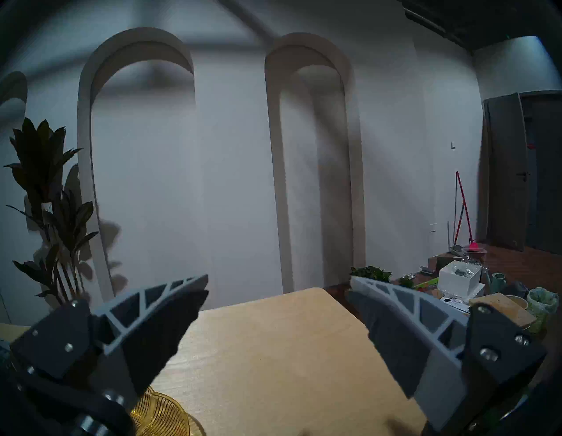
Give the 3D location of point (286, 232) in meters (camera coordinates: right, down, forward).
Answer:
(0.051, 0.130, 1.857)

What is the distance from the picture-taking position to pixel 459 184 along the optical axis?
100.86 inches

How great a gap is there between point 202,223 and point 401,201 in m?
1.79

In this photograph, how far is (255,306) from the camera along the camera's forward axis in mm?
421

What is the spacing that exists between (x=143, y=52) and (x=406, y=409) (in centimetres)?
219.5

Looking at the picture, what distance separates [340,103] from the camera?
188.9cm

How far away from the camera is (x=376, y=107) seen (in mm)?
1787

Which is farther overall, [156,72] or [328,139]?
[328,139]

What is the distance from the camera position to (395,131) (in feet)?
6.16

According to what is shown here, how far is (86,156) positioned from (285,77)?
1630 millimetres

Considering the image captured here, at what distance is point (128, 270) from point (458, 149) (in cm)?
386.0

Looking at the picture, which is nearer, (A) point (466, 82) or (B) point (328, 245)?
(B) point (328, 245)

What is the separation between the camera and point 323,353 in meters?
0.29

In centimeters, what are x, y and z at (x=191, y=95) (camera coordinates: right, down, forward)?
(-66.7, -91.4, 149.9)

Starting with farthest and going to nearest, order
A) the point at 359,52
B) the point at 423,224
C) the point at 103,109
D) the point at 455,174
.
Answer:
the point at 455,174
the point at 423,224
the point at 359,52
the point at 103,109

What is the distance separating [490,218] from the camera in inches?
110.03

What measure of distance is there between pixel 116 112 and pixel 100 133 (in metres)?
0.19

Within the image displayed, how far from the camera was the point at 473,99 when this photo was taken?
8.530ft

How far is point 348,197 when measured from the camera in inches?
79.13

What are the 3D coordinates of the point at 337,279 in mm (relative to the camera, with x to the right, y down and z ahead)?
(550, 598, 2076)

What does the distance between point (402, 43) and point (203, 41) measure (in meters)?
1.93

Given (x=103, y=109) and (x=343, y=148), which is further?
(x=343, y=148)

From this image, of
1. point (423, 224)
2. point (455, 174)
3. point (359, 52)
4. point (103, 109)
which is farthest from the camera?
point (455, 174)
